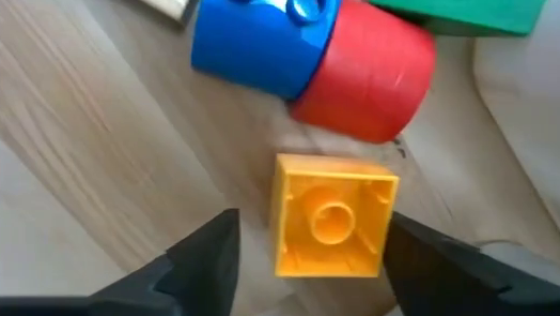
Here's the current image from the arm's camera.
Q1. Pick the nearer of the spot at pixel (536, 179) and the red block at pixel (371, 72).
A1. the red block at pixel (371, 72)

Q2. In this photo, does the spot at pixel (0, 222) lie less than 2 in from the point the shot was taken from? Return a boolean.
A2. false

Q3. What's the camera's distance to the spot at pixel (496, 73)?
A3. 4.0 in

Q4. Which is the more faraway one, the spot at pixel (455, 190) or the spot at pixel (341, 83)?
A4. the spot at pixel (455, 190)

Q5. Can you measure the spot at pixel (341, 83) to the red block at pixel (371, 72)?
A5. 0.3 in

Q6. What's farther from the viewpoint: the spot at pixel (93, 243) or the spot at pixel (215, 231)?
A6. the spot at pixel (93, 243)

Q7. Kindly provide the distance between the spot at pixel (455, 190) and the spot at pixel (93, 243).
A7. 5.0 in

Q8. Quick check: how far is the spot at pixel (496, 73) from the spot at pixel (215, 231)?
A8. 3.6 in

